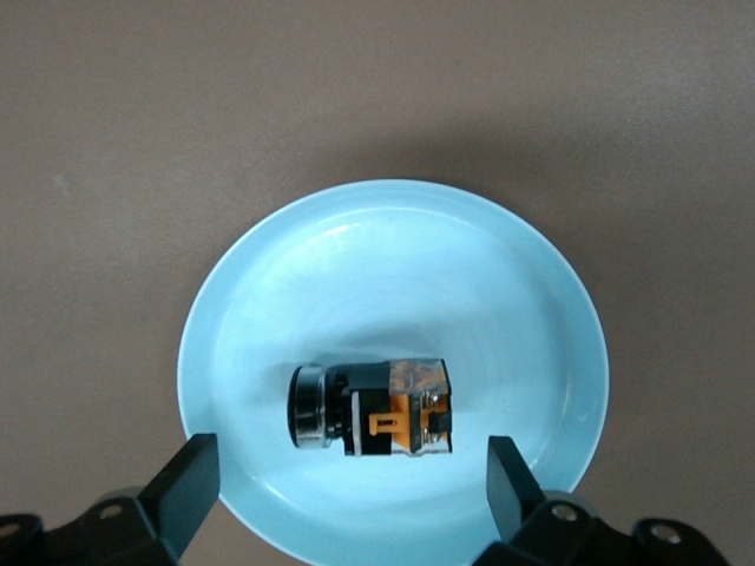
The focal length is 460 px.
need width of the switch at <376, 407>
Answer in a sentence.
Side to side, the width of the switch at <376, 407> is about 1.5 in.
Estimate the actual length of the switch at <376, 407>. Answer in a sentence.
A ruler laid along the switch at <376, 407> would read about 2.6 in.
At what distance from the camera does the plate at <389, 258> appear? Answer in a sentence.
Measured from the camera, the plate at <389, 258> is 7.7 in away.
I need the actual distance from the switch at <376, 407> to the plate at <389, 258>, not the on-screen one. Answer in a sentence.
The switch at <376, 407> and the plate at <389, 258> sit about 2.4 in from each other.
